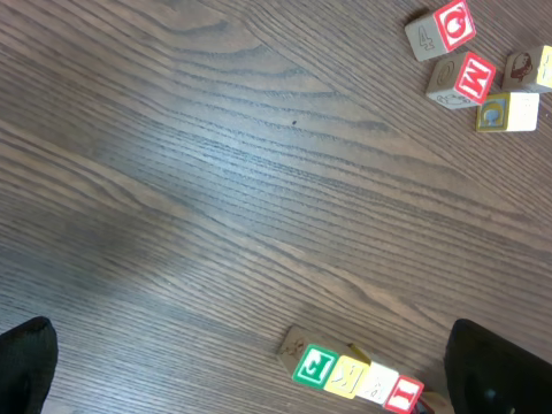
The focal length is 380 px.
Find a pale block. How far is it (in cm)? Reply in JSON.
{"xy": [460, 82], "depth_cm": 27.3}
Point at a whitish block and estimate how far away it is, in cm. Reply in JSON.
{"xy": [537, 67], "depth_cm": 29.5}
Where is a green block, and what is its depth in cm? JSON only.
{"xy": [317, 362], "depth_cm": 27.2}
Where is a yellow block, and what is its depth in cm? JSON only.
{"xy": [351, 369], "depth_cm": 28.1}
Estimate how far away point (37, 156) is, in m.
0.226
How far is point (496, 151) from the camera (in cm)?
33.2
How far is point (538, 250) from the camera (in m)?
0.365
